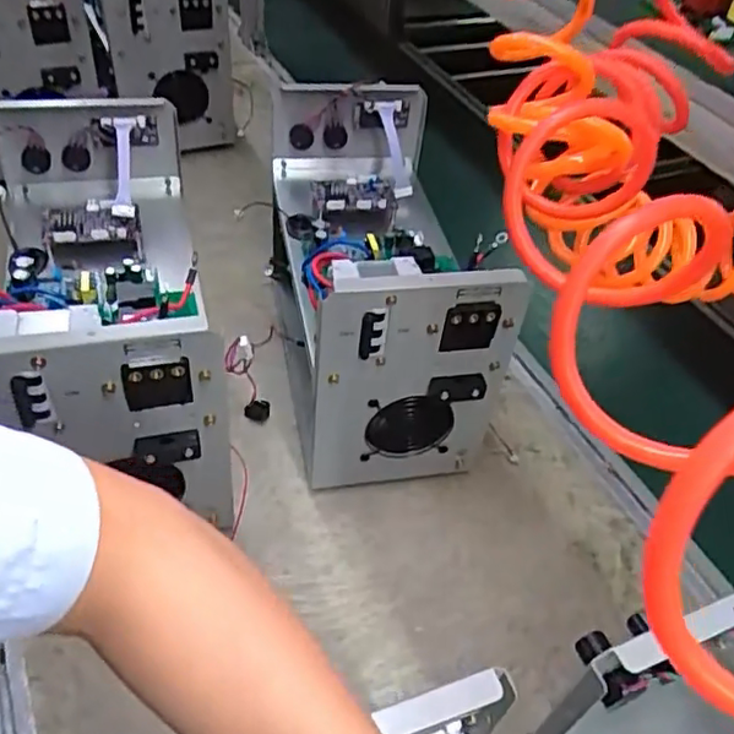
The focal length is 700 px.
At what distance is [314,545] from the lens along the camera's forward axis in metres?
0.705

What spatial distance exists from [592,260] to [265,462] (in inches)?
23.50

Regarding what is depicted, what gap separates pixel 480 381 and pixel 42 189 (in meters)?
0.514

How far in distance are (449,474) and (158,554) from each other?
0.530m

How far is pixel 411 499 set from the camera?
0.745 meters

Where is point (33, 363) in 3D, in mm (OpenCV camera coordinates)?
(-226, -2, 472)

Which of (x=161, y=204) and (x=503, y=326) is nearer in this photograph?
(x=503, y=326)

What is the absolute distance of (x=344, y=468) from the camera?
0.712 metres

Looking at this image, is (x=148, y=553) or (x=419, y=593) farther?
(x=419, y=593)

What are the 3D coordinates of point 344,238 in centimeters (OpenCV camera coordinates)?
(-2.2, -13.1, 71.1)

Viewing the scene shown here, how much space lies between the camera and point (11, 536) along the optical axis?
227 millimetres

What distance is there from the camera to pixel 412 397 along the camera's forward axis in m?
0.645

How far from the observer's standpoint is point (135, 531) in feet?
0.864

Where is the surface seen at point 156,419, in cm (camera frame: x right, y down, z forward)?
(-16.5, 4.1, 54.5)

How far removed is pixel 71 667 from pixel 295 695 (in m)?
0.442

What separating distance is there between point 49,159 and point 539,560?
664 millimetres

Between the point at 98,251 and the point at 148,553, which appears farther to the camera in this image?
the point at 98,251

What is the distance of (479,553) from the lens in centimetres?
70.7

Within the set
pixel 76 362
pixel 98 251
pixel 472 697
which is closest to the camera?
pixel 472 697

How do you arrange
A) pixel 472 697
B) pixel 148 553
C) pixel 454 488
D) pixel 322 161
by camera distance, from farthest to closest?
1. pixel 322 161
2. pixel 454 488
3. pixel 472 697
4. pixel 148 553

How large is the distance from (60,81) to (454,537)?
834 mm

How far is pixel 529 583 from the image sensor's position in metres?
0.696

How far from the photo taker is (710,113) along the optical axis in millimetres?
514
